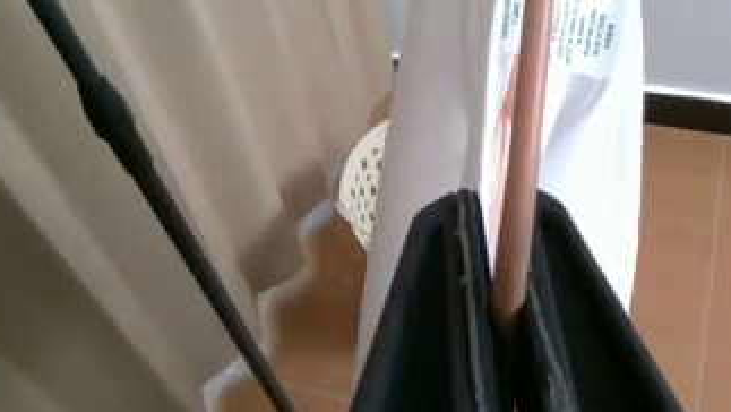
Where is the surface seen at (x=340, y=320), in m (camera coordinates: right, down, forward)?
(-0.045, 0.218, 1.415)

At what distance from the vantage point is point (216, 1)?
1.098 m

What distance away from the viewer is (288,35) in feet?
4.356

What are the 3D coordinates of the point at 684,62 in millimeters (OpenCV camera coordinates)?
(645, -291, 1459)

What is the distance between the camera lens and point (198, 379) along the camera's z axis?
1305mm

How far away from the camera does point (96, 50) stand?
890 millimetres

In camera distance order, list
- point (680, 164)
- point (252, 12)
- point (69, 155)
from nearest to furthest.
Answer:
point (69, 155) → point (252, 12) → point (680, 164)

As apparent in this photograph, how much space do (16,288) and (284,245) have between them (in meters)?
0.625

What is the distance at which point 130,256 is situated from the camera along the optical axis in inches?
42.30

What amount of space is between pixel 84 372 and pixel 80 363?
0.060ft

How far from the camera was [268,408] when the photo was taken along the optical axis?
1300 mm

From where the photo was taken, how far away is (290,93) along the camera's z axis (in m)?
1.383

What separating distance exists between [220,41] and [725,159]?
106.4 cm

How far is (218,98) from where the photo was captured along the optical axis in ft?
3.712

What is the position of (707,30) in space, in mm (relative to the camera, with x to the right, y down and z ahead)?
(659, -339, 1388)

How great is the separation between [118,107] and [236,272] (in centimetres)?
71.7

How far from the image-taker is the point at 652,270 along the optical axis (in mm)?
1379

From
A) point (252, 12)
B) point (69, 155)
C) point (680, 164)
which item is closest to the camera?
point (69, 155)

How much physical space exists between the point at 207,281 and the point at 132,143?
0.726ft

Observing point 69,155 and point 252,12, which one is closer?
point 69,155

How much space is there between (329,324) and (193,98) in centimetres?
51.9
